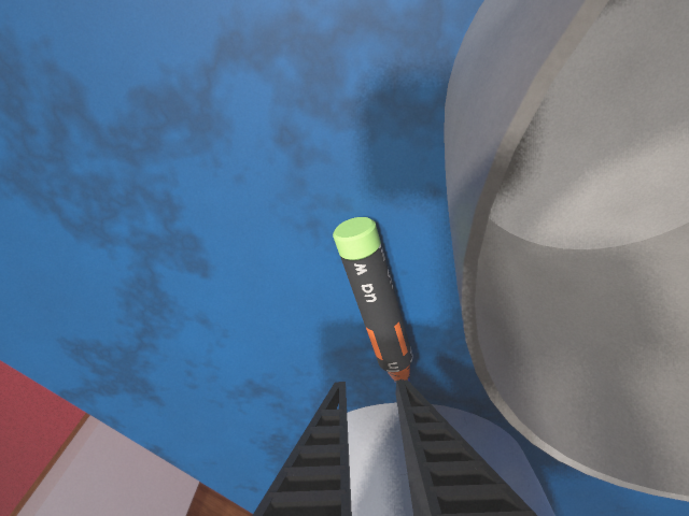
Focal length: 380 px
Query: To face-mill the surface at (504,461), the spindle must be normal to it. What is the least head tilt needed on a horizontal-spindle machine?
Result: 9°
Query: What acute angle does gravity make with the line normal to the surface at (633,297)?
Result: 85°
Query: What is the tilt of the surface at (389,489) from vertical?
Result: 7°
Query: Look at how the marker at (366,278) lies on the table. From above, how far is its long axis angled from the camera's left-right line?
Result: 73°
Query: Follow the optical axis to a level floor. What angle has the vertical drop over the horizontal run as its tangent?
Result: 55°
